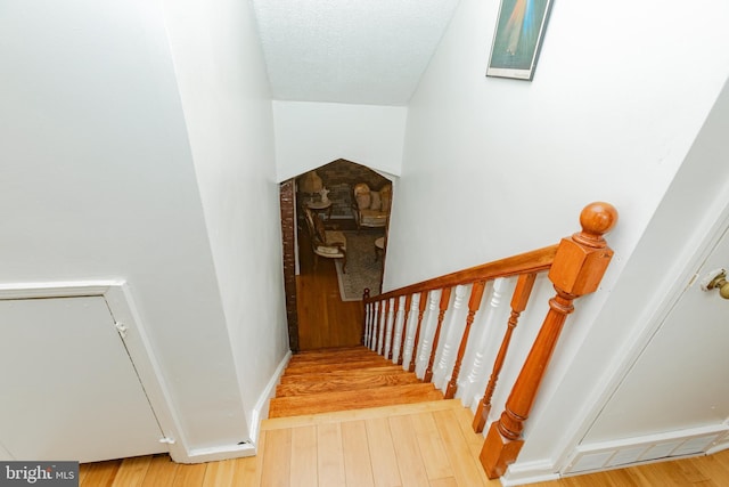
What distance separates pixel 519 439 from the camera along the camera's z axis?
45.6 inches

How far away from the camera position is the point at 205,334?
1052 millimetres

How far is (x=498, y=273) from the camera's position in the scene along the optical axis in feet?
3.71

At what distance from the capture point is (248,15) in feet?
5.30

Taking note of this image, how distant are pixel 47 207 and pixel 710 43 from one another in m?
1.40

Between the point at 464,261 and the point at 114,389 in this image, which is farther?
the point at 464,261

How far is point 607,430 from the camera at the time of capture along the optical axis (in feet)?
3.84

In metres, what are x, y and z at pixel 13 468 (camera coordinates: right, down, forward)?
(-1.22, 0.78, 1.15)

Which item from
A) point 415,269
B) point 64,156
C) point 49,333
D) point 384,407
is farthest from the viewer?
point 415,269

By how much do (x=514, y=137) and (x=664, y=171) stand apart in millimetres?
604

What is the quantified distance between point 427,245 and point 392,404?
0.99 m

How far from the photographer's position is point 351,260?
18.7 ft

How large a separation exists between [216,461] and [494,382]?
1.16 metres

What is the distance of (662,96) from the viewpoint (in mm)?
678

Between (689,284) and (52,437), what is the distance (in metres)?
2.03

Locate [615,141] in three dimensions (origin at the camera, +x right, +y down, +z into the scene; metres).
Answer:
(0.60, -0.24, 0.78)

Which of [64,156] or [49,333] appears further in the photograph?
[49,333]

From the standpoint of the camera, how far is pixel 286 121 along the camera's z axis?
2.63 metres

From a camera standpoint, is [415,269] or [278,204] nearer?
[415,269]

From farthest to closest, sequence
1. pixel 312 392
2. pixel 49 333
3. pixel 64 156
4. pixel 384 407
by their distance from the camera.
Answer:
1. pixel 312 392
2. pixel 384 407
3. pixel 49 333
4. pixel 64 156

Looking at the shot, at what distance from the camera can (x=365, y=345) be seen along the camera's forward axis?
3945 millimetres

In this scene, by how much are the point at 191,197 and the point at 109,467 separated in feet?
4.02

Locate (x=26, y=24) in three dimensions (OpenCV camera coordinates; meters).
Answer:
(-0.62, -0.40, 0.61)
